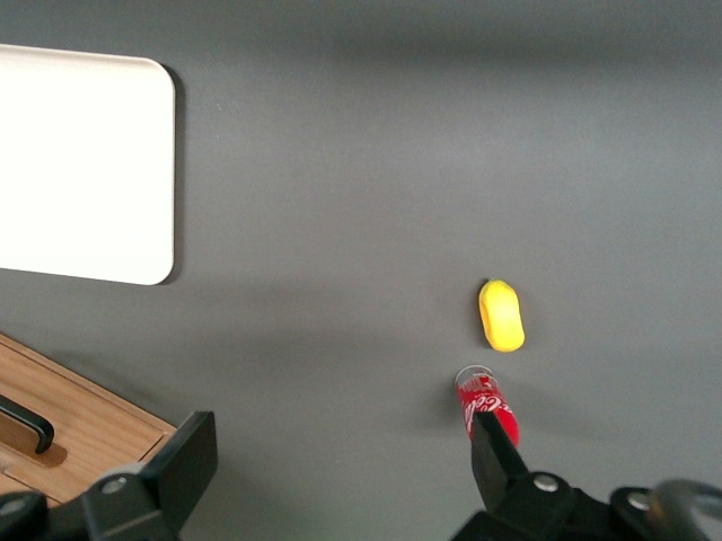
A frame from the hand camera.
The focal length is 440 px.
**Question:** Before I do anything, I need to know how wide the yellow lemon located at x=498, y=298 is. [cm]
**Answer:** 4

